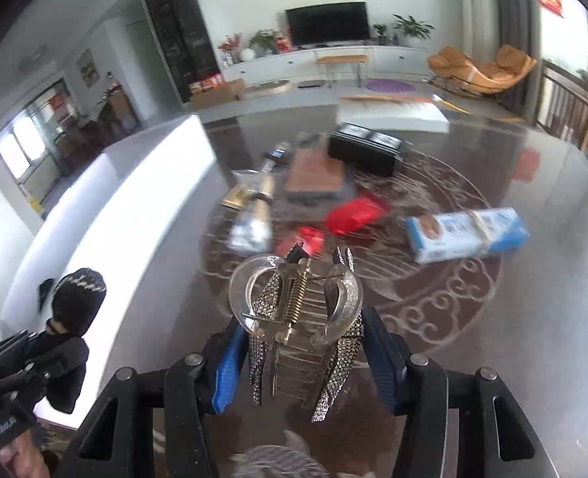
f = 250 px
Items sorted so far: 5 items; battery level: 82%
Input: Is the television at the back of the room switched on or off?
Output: It looks switched off.
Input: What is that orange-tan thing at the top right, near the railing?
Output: It looks like a curved, tan lounge chair.
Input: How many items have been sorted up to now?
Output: So far, 5 items have been sorted.
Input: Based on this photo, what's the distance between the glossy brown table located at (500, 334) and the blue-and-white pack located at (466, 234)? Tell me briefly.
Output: Looks like 9.9 cm.
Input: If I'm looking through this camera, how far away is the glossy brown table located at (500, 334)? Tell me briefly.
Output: Maybe 14.3 cm.
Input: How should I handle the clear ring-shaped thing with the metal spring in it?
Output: Gently, holding its outer rim
